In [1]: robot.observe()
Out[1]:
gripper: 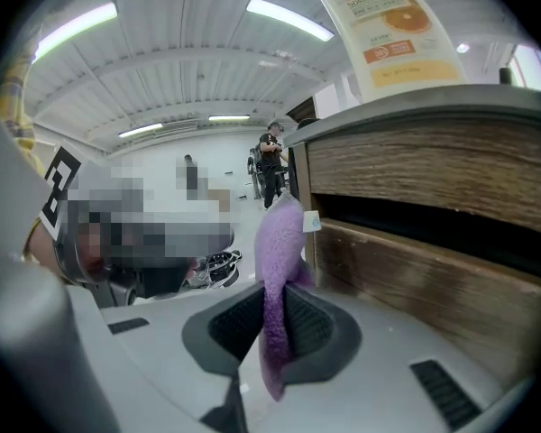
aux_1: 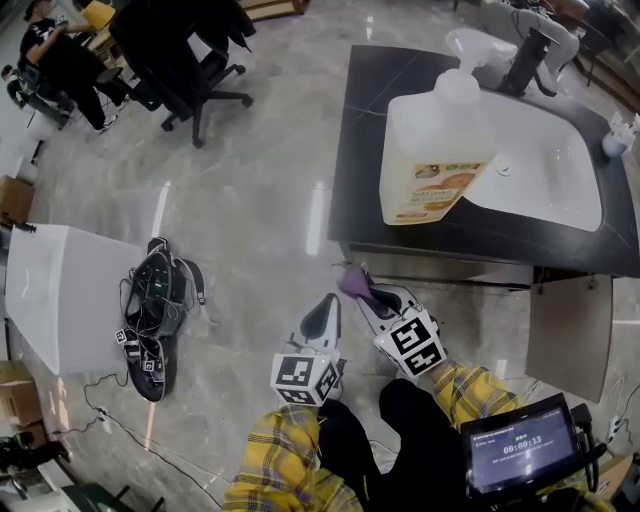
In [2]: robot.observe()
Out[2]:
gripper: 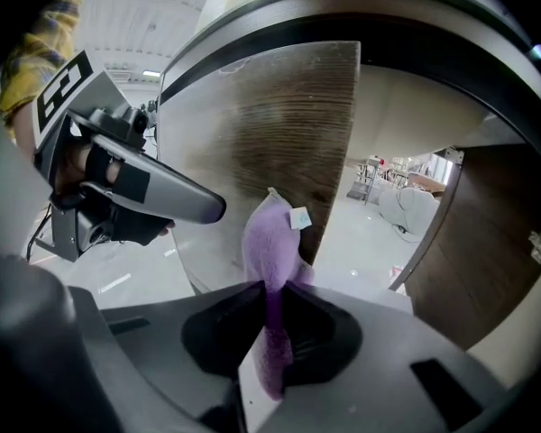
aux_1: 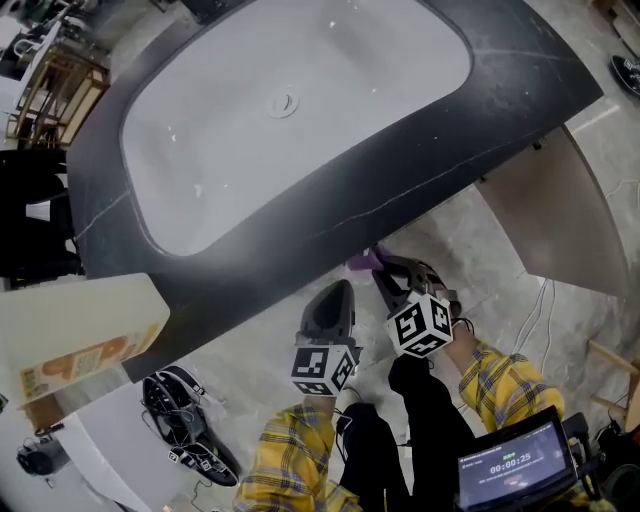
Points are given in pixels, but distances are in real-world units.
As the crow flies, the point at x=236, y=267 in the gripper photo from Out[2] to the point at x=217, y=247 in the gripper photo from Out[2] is 0.05 metres.
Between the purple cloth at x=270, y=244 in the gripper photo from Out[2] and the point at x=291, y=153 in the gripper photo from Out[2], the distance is 0.08 metres.
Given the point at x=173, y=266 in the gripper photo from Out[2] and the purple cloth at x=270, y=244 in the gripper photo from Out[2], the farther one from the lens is the point at x=173, y=266 in the gripper photo from Out[2].
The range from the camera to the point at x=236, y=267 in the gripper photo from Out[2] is 0.21 metres.
